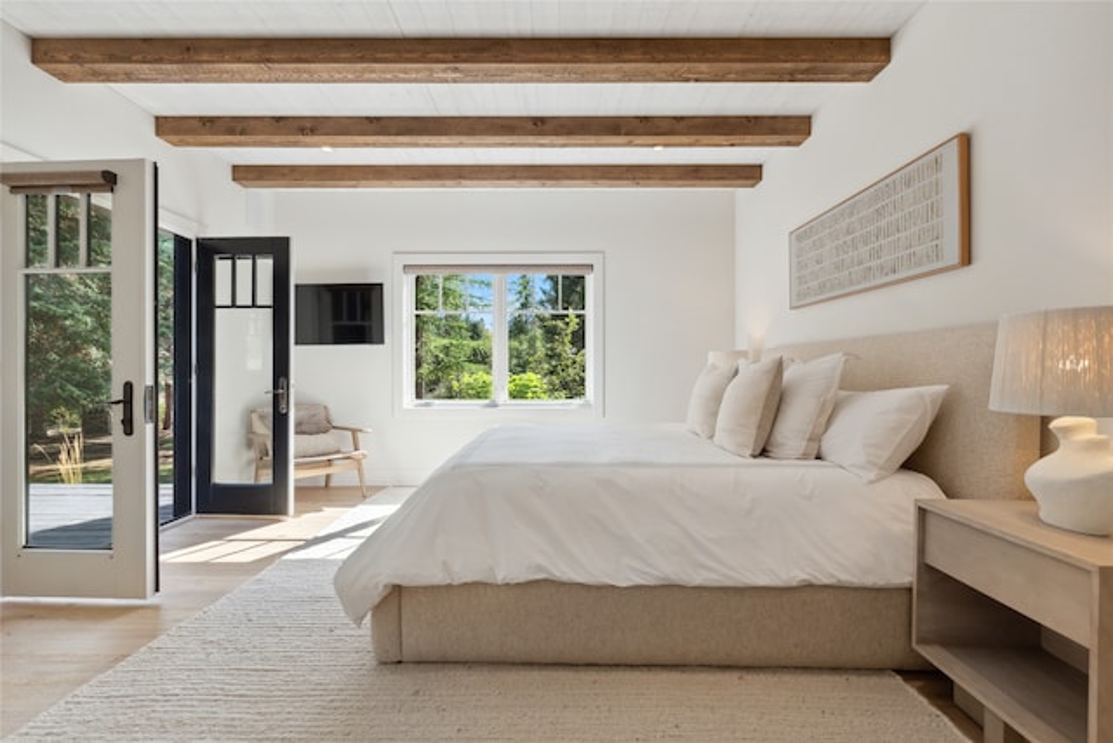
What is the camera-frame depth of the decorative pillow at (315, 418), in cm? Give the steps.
Edge pixels: (294, 422), (332, 422)
True span parallel to the image plane ≈ 32.0 cm
Apparent span = 332 - 294 = 38 px
Focal length ≈ 610 px
Distance = focal length * true span / apparent span = 610 * 32.0 / 38 = 513.7 cm
